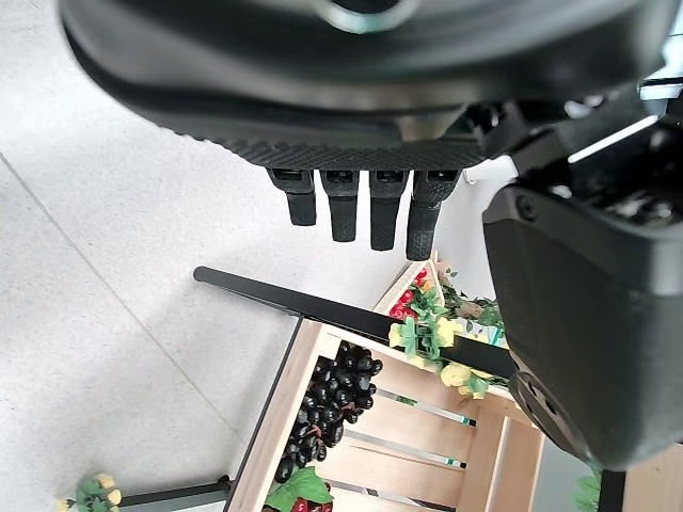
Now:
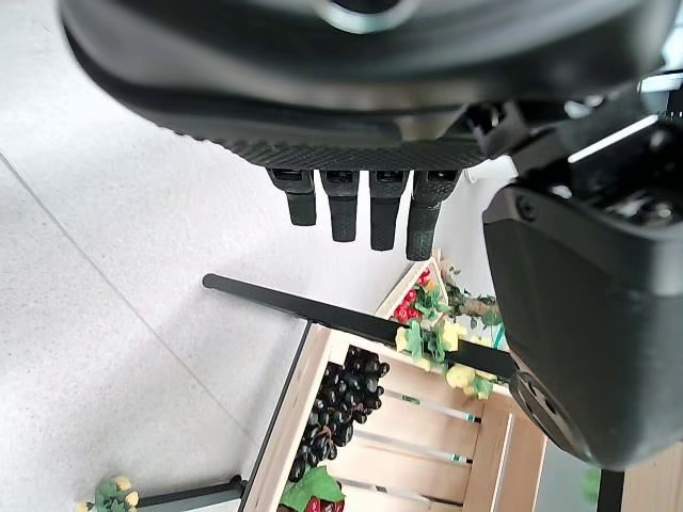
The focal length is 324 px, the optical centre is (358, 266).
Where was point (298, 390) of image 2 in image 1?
[287, 386]
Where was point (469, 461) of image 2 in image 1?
[462, 465]
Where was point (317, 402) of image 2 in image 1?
[307, 399]
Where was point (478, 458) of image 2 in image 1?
[472, 461]
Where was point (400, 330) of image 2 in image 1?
[394, 325]
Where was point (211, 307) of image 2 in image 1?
[202, 301]
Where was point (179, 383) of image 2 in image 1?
[167, 378]
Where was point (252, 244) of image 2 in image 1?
[246, 238]
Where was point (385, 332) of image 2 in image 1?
[379, 329]
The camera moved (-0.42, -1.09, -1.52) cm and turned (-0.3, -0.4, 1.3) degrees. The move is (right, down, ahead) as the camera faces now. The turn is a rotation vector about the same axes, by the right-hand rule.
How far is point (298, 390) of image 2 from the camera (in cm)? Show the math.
Match in image 1: (287, 386)
Lens distortion: small
Without the rotation = (287, 386) rotated by (0.3, 0.4, -1.3) degrees = (292, 385)
Shift in x = 292 - 298 = -6 px, too small to triangulate
Estimated depth ≈ 39.1 cm
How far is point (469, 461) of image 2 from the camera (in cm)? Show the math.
Match in image 1: (462, 465)
Lens distortion: small
Without the rotation = (462, 465) rotated by (0.3, 0.4, -1.3) degrees = (469, 461)
Shift in x = 469 - 469 = 0 px, too small to triangulate
Estimated depth ≈ 53.4 cm
